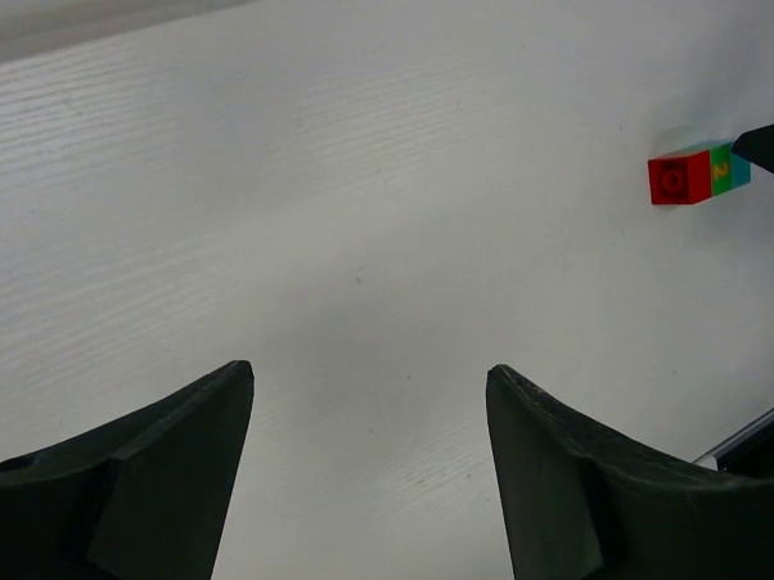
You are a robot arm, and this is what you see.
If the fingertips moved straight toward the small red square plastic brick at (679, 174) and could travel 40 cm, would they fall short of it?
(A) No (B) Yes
A
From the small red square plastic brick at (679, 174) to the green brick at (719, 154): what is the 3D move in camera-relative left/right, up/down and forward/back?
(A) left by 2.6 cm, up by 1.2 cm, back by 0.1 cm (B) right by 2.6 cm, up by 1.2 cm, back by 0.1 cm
B
